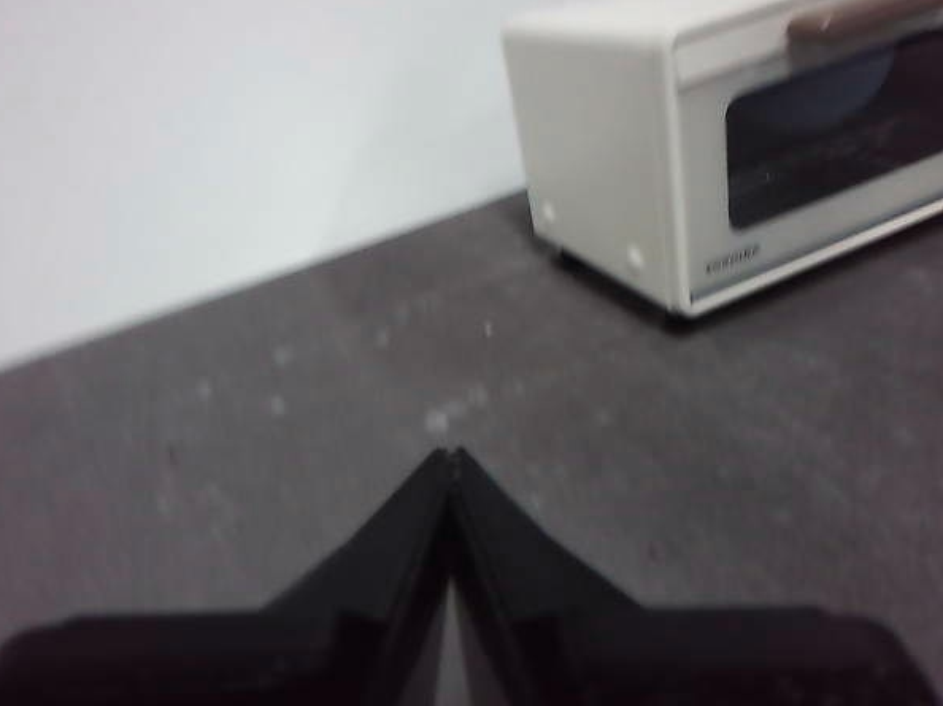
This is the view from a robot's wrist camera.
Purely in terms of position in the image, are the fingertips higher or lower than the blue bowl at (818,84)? lower
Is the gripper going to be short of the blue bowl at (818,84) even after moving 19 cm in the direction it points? yes
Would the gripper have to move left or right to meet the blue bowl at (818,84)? right
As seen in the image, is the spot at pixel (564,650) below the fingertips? yes
